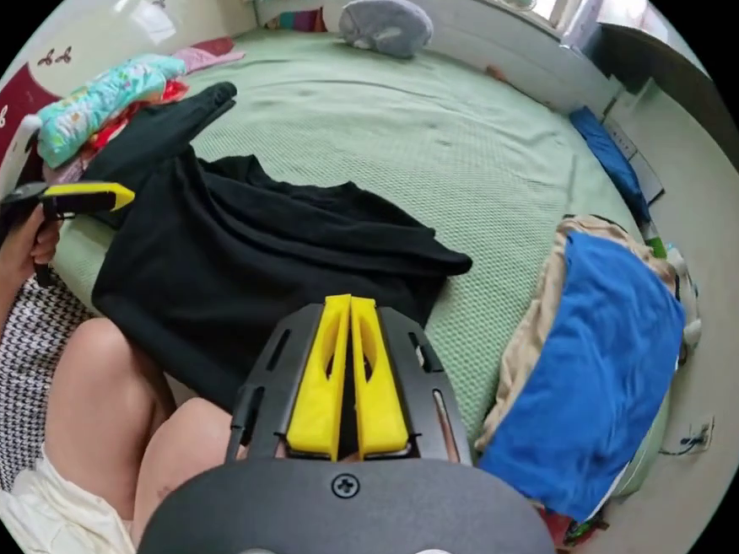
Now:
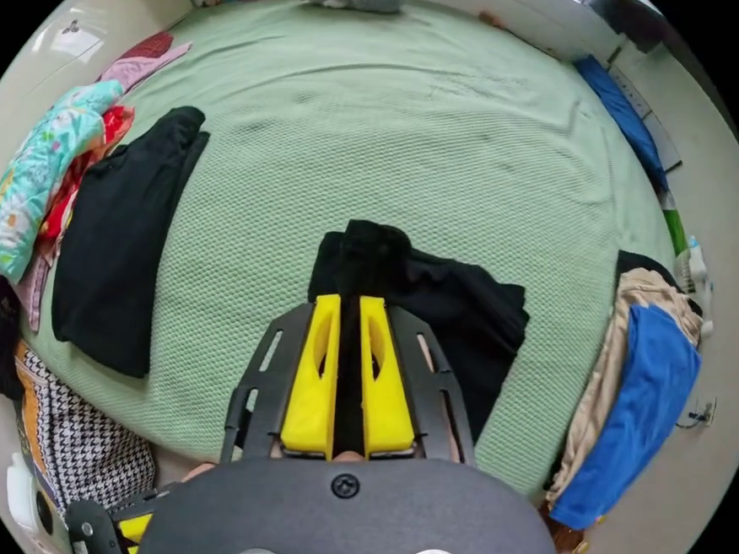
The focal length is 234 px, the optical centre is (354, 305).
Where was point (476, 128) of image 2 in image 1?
[426, 119]
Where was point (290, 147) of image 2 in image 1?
[284, 114]
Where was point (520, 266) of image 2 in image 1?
[438, 193]
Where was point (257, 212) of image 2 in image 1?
[247, 142]
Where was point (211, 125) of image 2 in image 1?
[239, 99]
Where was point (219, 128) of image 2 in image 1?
[243, 101]
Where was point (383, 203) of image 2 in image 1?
[332, 145]
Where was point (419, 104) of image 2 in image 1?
[386, 104]
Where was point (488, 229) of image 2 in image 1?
[411, 167]
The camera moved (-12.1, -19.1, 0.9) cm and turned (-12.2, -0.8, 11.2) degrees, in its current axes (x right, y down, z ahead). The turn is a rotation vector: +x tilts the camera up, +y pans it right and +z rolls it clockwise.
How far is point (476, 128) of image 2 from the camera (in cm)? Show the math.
In image 1: (426, 119)
Lens distortion: too large to triangulate
Depth by eye: about 27.6 cm
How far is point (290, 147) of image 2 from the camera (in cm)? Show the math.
In image 1: (284, 114)
Lens distortion: too large to triangulate
Depth by eye: about 26.6 cm
